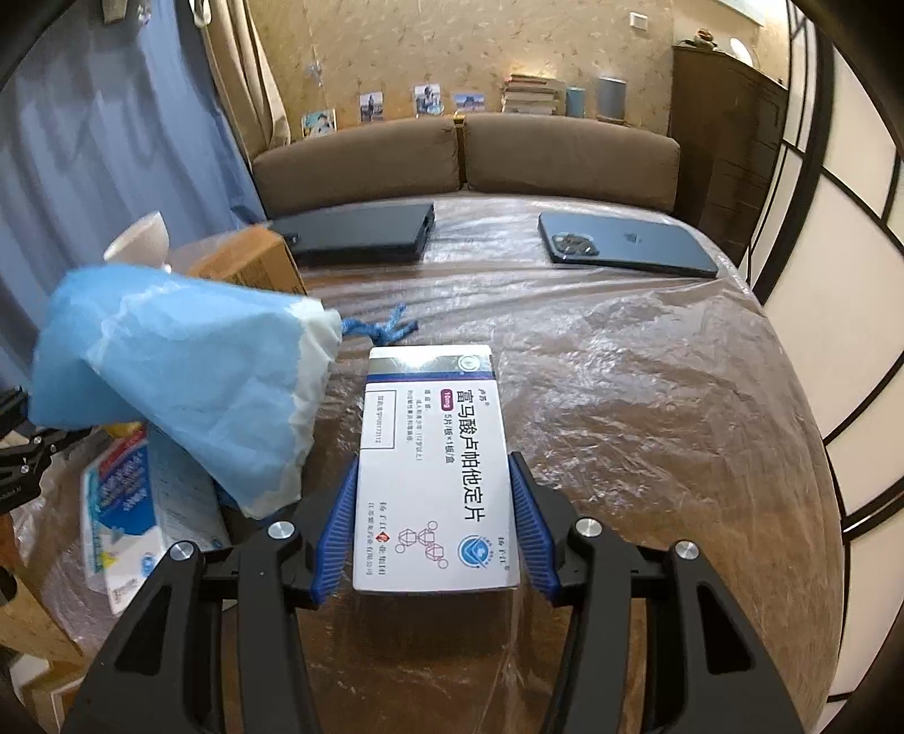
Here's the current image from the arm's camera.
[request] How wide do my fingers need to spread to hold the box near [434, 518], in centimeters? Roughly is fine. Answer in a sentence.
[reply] From the image, the width of the box near [434, 518] is estimated at 5 centimeters.
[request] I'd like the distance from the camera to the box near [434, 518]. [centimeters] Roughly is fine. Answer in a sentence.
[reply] The box near [434, 518] is at a depth of 10 centimeters.
